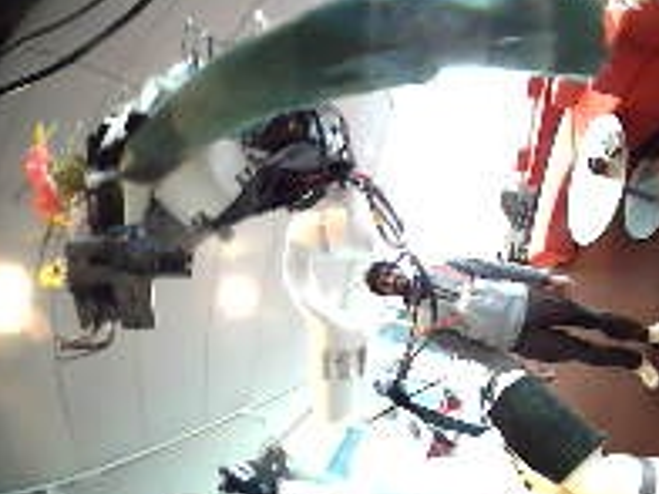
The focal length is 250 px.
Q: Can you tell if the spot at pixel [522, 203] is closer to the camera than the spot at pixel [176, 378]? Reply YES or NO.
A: NO
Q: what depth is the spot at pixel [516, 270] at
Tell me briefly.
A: Approximately 0.97 m.
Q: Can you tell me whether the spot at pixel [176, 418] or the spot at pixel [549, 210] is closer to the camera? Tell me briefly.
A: Should be the spot at pixel [176, 418].
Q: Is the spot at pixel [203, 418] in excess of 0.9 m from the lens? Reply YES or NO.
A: YES
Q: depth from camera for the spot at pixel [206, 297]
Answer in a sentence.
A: The depth is 1.68 m.
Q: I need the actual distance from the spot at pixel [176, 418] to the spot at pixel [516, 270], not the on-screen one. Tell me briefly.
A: Just about 2.23 m.
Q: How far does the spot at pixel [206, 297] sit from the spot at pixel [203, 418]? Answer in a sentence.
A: It's about 0.90 m.
